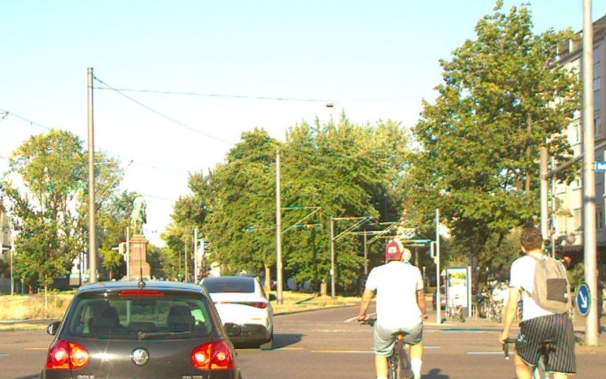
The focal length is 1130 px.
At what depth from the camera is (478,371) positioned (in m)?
18.0

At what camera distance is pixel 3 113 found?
125ft

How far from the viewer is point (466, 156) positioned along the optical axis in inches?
2144

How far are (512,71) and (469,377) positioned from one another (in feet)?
125

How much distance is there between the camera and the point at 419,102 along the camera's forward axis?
63.2 m

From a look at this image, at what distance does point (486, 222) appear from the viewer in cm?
6325

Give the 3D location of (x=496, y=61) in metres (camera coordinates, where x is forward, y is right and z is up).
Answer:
(54.95, 9.01, 5.73)

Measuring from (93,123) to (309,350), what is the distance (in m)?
33.8

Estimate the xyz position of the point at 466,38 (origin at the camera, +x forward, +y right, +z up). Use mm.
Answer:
(54157, 7551, 6641)

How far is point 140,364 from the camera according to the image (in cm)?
847

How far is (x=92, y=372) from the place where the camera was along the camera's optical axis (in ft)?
28.1

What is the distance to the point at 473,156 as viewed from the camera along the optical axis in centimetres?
5390

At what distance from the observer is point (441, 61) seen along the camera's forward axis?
2595 inches

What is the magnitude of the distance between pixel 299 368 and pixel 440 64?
50.0m

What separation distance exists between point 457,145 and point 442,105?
29.4 feet

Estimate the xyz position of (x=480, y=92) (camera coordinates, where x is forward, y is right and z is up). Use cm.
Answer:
(5603, 850, 442)
